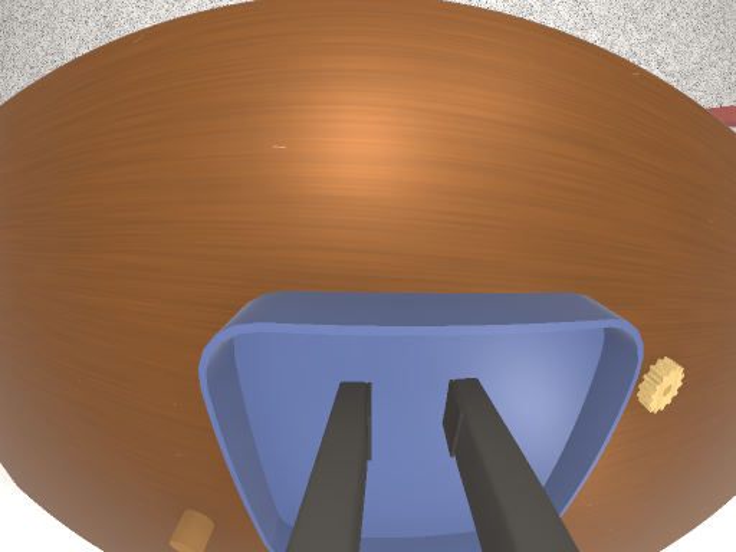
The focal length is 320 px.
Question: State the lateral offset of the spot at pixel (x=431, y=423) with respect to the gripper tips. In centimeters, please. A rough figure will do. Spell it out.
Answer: One centimetre to the right

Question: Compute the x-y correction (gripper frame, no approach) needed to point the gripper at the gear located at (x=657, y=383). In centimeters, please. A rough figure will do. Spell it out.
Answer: Twelve centimetres to the right, one centimetre down

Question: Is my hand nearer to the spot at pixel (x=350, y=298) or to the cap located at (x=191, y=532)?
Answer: The spot at pixel (x=350, y=298)

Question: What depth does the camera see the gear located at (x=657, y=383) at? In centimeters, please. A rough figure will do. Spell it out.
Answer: Nine centimetres

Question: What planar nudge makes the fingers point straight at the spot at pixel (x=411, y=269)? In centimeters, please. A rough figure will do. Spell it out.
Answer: Zero centimetres to the right, four centimetres up

